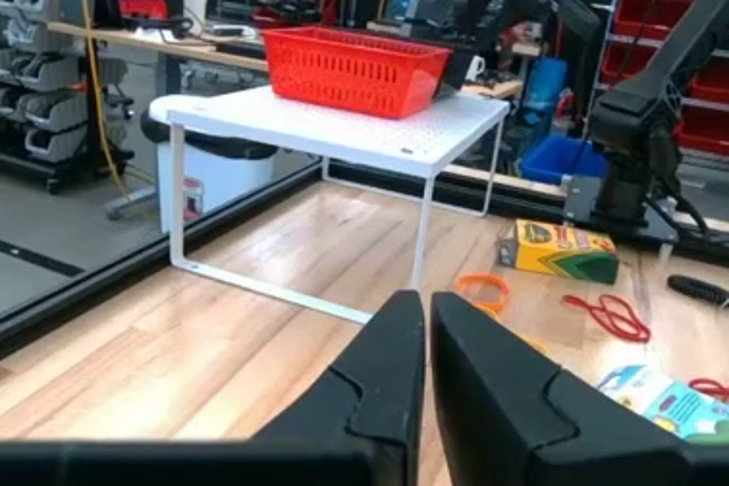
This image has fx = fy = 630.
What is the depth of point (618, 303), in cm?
56.2
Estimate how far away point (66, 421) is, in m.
0.344
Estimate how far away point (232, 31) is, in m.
2.545
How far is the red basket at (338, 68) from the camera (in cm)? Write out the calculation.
Actual size ≈ 15.5 cm
Opposite edges: (267, 54), (435, 87)
Size in pixels = √((435 - 267)² + (87 - 54)²) = 171 px
Depth = focal length × actual size / size in pixels = 630 × 15.5 / 171 = 57.1 cm
